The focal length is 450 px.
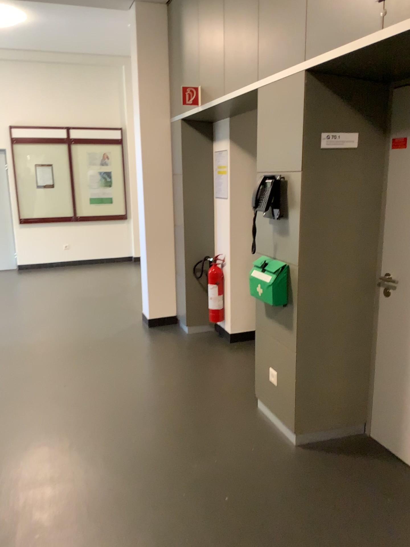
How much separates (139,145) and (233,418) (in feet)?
9.17

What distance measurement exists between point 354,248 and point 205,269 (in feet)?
6.56

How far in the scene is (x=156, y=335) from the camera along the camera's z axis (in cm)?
464

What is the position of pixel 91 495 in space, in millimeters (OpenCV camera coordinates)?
(-570, 1158, 2303)

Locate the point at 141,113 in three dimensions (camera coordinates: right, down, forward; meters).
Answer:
(-0.61, -1.50, 4.40)

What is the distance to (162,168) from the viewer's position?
14.6ft

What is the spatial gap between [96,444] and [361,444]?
5.20ft

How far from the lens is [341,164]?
241cm

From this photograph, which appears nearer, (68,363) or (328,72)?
(328,72)

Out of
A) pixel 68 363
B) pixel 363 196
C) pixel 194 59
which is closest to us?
pixel 363 196

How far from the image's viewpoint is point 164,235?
455 centimetres

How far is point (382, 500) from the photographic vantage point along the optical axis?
225 cm

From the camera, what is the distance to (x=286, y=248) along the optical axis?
259 cm

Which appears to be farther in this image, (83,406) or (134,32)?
(134,32)

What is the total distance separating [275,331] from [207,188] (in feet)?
6.63

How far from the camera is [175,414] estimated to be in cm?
307

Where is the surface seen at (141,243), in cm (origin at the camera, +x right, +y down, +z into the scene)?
(-65, -25, 467)

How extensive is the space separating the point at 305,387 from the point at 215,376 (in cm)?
120

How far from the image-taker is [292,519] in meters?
2.13

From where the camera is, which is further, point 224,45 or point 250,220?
point 250,220

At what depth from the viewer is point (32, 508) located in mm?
2221

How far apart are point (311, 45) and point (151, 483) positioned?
2.34m

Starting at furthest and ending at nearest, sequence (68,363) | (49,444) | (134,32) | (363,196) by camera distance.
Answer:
(134,32)
(68,363)
(49,444)
(363,196)
